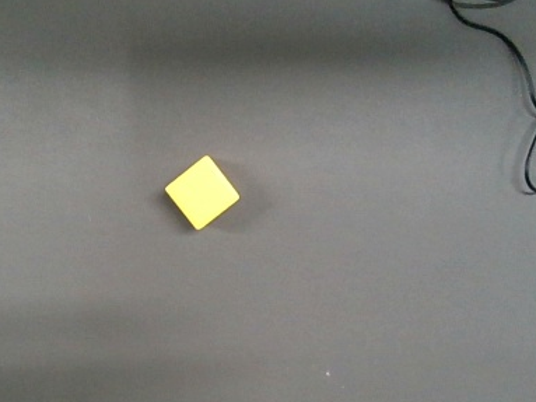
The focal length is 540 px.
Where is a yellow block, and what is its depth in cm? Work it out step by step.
Pixel: (203, 192)
Edges: (181, 209), (224, 175)
Apparent span = √((224 - 181)² + (209 - 175)²) = 55 px
Real span ≈ 5.0 cm
Distance = focal length × real span / apparent span = 540 × 5.0 / 55 = 49.1 cm
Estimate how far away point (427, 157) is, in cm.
53.6
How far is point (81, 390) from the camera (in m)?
0.586
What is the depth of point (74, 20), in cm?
52.8
